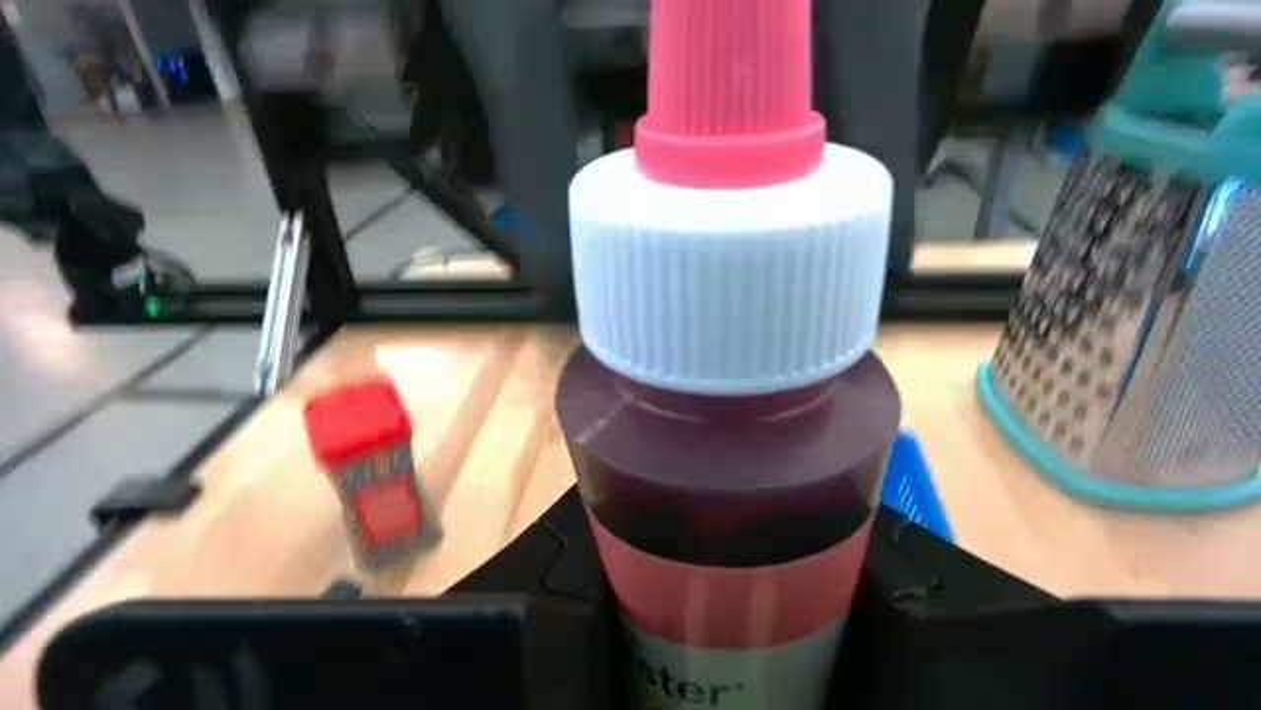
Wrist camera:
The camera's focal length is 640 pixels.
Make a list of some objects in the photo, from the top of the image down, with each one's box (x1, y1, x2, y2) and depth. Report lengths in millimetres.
- metal box grater: [979, 0, 1261, 511], 325 mm
- red capped spice container: [303, 379, 441, 570], 309 mm
- blue plastic object: [881, 432, 954, 542], 303 mm

